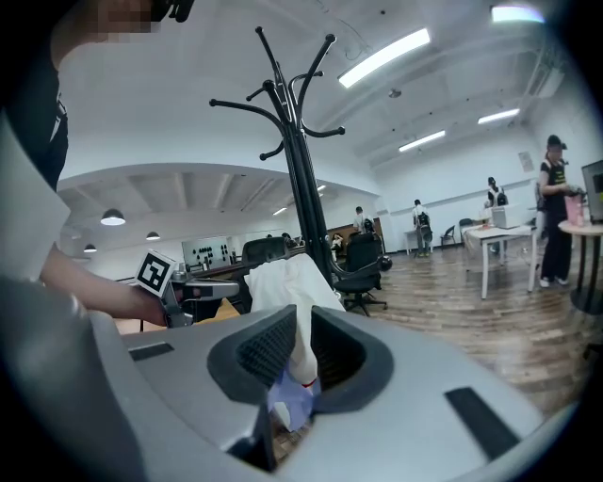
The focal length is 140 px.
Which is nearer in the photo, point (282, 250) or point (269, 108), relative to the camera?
point (282, 250)

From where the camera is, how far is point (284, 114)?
0.892ft

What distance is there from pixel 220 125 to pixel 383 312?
10.628ft

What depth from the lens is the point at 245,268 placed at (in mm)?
861

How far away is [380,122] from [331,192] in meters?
3.380

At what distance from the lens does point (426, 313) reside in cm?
121.3

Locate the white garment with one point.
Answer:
[282, 281]

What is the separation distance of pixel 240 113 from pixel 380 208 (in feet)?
15.522

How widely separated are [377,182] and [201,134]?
4.950 meters

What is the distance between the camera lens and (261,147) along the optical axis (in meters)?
1.778

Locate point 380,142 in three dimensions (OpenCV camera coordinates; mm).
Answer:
(2082, -2639, 3186)

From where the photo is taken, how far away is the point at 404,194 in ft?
12.809

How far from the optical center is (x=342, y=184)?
2.908 m

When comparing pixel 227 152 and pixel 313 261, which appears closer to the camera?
pixel 313 261

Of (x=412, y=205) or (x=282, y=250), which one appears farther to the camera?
(x=412, y=205)

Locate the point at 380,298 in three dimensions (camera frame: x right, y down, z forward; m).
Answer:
(1.161, 0.918, 1.928)

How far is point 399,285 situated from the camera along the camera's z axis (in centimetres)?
213.8

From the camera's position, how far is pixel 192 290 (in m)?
0.213
